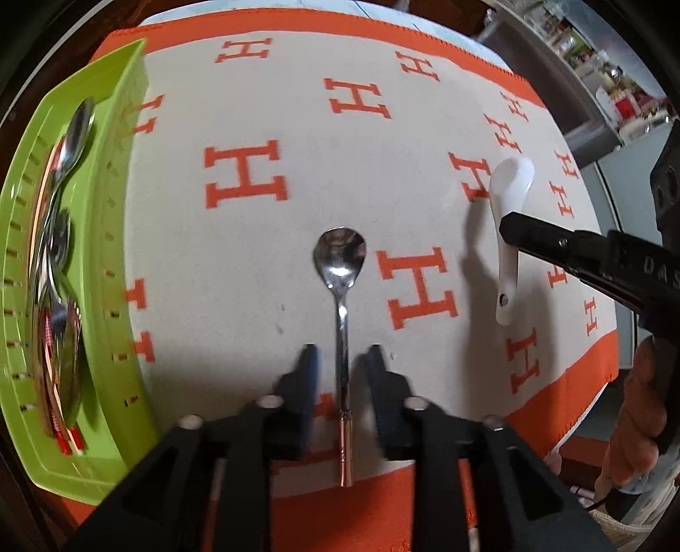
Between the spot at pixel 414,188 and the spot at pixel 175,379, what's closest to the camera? The spot at pixel 175,379.
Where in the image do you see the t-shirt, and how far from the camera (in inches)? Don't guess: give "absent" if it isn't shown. absent
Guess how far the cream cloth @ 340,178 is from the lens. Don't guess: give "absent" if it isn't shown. 5.9 in.
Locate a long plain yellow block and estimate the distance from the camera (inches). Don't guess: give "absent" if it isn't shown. absent
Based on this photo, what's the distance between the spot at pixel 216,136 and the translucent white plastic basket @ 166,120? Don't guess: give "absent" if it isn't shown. absent
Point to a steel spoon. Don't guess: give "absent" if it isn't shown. 341,271
